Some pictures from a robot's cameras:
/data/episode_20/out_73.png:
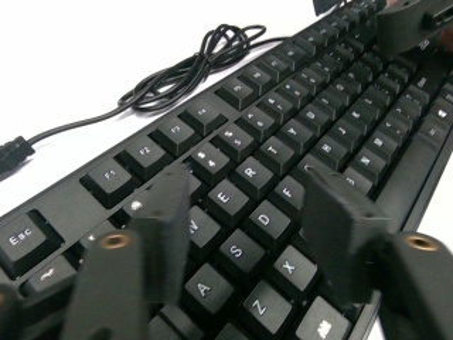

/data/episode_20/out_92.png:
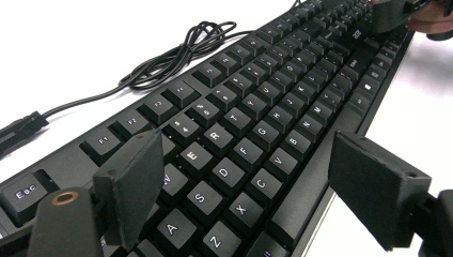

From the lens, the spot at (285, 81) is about 176 millimetres away.
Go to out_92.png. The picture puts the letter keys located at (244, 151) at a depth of 133 millimetres.
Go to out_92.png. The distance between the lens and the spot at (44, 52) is 186 millimetres.
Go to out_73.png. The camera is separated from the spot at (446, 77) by 231 millimetres.
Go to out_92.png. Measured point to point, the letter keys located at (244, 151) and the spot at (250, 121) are 23 millimetres apart.
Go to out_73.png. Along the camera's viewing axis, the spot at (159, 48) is 219 millimetres out.
